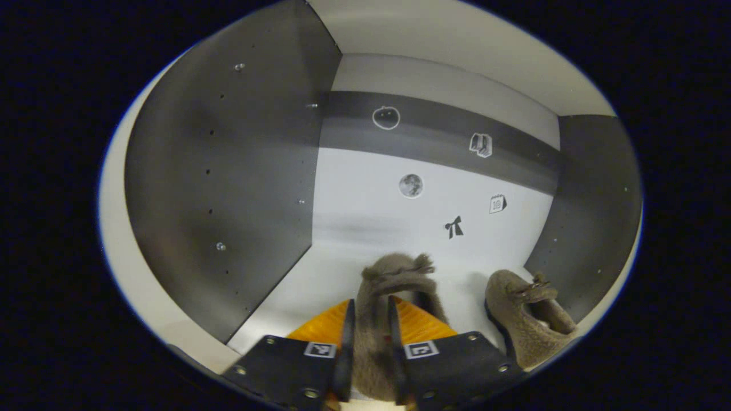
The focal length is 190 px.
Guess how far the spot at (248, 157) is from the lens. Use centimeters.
Looks like 11.8 centimeters.
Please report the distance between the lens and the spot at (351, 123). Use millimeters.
About 272 millimeters from the camera.
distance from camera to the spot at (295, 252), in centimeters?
About 27.0 centimeters from the camera.
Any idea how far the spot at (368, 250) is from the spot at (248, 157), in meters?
roughly 0.274 meters
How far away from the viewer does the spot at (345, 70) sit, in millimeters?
Somewhere near 240 millimeters.
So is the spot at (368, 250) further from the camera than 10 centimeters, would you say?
Yes.
